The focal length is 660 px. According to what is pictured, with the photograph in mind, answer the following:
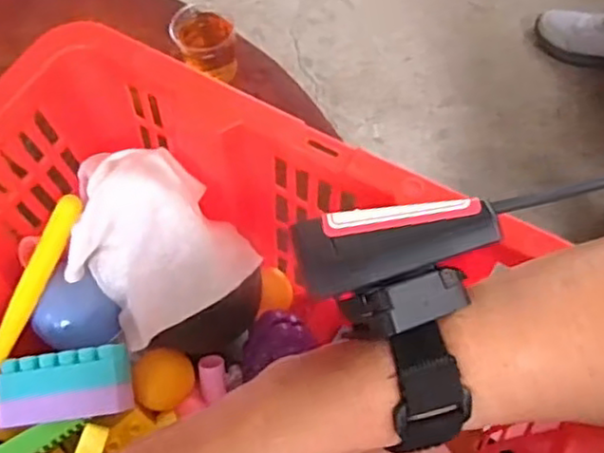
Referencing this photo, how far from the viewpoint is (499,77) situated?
46.39 inches

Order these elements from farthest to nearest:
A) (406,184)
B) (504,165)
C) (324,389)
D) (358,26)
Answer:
(358,26) → (504,165) → (406,184) → (324,389)

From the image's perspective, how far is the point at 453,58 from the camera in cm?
120.3

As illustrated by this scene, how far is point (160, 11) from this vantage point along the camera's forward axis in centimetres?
60.6

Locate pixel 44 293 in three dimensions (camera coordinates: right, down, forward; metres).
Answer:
(-0.154, 0.040, 0.396)

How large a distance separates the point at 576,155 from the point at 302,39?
0.54 m

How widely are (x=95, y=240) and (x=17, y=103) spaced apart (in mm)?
86

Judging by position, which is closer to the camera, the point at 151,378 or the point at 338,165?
the point at 338,165

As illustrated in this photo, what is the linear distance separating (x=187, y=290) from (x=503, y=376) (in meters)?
0.19

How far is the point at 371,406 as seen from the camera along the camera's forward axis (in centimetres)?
22.5

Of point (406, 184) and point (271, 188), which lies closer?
point (406, 184)

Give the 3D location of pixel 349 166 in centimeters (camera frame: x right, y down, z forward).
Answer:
(2.4, -3.0, 33.6)

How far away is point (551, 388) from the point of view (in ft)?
0.76

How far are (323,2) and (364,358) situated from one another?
1.15m

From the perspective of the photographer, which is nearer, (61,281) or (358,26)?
(61,281)

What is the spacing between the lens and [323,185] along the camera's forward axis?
0.35 m

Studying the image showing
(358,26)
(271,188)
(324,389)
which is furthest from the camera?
(358,26)

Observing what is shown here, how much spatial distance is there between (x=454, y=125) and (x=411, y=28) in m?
0.23

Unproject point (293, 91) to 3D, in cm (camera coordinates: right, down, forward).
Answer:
(-0.7, -11.2, 55.6)

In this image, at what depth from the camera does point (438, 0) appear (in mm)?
1269

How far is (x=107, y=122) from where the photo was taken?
1.397ft

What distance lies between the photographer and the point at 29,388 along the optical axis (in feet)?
1.20

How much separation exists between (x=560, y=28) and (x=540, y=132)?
7.25 inches
